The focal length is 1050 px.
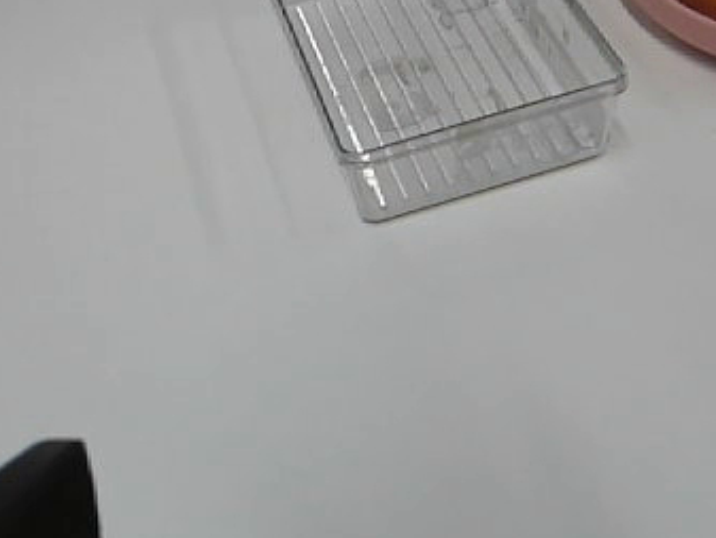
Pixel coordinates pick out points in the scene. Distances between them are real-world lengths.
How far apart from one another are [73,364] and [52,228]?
8.0cm

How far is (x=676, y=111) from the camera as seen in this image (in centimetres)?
50.0

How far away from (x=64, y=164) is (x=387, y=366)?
201 mm

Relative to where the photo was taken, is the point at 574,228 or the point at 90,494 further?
the point at 574,228

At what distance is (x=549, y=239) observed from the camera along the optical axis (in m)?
0.459

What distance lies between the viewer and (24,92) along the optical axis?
1.825ft

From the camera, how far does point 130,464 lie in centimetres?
41.1

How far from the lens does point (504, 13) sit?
0.559m

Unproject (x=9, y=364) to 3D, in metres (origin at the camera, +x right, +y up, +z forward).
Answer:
(-0.143, -0.039, 0.447)

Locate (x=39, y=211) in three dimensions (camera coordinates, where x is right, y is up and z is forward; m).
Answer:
(-0.148, 0.027, 0.501)

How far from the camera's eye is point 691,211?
45.9 centimetres

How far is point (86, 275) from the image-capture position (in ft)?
1.554

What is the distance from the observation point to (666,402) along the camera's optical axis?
40.1 centimetres

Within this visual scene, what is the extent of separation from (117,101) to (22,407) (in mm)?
181

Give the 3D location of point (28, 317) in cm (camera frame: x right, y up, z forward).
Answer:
(-14.0, -2.1, 46.1)

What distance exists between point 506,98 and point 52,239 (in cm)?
22.7

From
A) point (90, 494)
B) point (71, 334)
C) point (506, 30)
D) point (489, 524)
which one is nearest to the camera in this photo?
point (90, 494)

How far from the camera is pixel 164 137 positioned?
525 millimetres

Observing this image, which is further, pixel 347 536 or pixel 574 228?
pixel 574 228

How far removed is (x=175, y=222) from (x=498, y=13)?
210 mm

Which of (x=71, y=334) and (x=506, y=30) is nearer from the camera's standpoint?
(x=71, y=334)

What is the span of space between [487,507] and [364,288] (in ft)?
0.373

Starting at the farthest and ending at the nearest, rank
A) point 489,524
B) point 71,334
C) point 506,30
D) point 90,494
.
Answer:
point 506,30 → point 71,334 → point 489,524 → point 90,494
